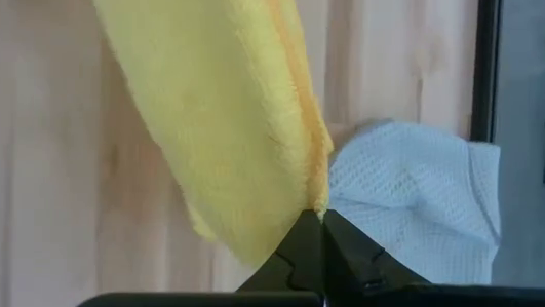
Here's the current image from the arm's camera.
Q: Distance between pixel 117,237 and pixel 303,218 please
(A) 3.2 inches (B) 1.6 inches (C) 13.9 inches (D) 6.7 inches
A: (D) 6.7 inches
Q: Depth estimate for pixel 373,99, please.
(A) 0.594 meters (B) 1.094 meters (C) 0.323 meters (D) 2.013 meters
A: (C) 0.323 meters
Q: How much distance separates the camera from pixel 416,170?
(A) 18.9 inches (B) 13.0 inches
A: (B) 13.0 inches
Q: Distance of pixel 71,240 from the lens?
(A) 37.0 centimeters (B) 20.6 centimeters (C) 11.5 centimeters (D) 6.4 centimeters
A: (B) 20.6 centimeters
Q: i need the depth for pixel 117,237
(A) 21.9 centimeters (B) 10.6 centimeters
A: (A) 21.9 centimeters
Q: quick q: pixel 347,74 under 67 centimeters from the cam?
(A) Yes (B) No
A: (A) Yes
